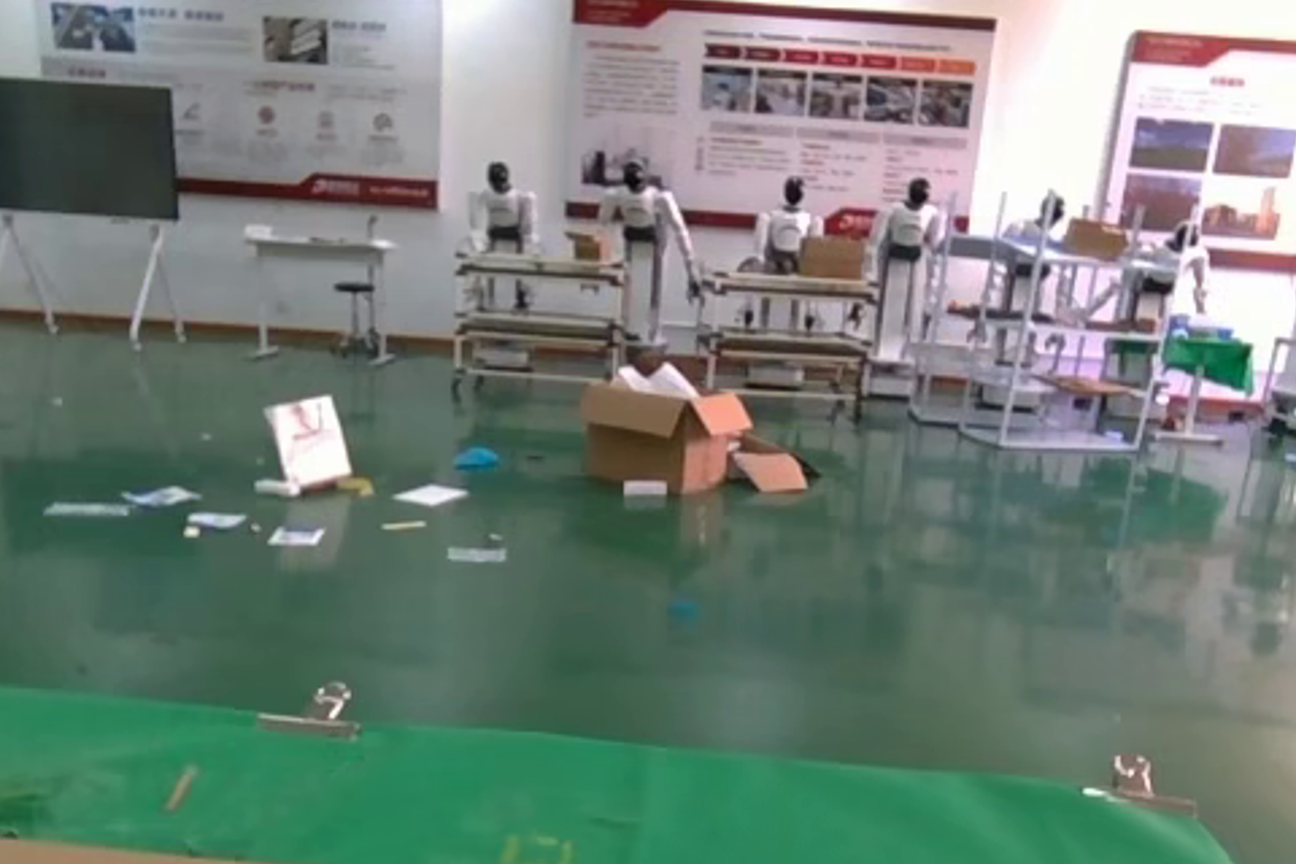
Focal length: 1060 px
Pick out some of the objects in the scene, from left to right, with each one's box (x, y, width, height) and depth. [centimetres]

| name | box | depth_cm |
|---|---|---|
| white desk | [246, 227, 151, 137] | 714.0 |
| black stool | [335, 281, 46, 78] | 728.3 |
| white humanoid robot | [467, 162, 73, 151] | 702.3 |
| brown cardboard box | [580, 383, 171, 111] | 452.1 |
| white humanoid robot | [599, 162, 103, 184] | 697.7 |
| white humanoid robot | [745, 176, 79, 153] | 685.7 |
| brown cardboard box | [799, 238, 68, 43] | 682.5 |
| white humanoid robot | [867, 178, 78, 186] | 683.6 |
| brown cardboard box | [1064, 219, 65, 40] | 628.3 |
| green cloth | [1110, 338, 143, 54] | 603.6 |

